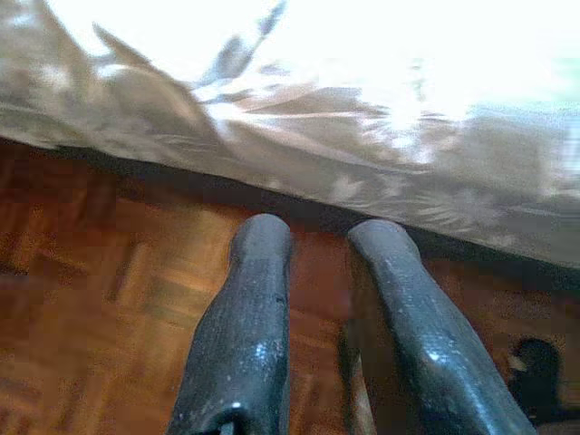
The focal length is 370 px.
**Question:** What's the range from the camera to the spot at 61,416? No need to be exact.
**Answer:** approx. 74 centimetres

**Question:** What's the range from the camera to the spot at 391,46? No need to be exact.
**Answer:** approx. 28 centimetres

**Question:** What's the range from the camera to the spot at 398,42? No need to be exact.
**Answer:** approx. 28 centimetres

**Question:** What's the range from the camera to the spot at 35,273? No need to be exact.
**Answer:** approx. 83 centimetres

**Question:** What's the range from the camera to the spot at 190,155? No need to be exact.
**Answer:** approx. 37 centimetres

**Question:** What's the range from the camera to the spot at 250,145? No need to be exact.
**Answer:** approx. 32 centimetres

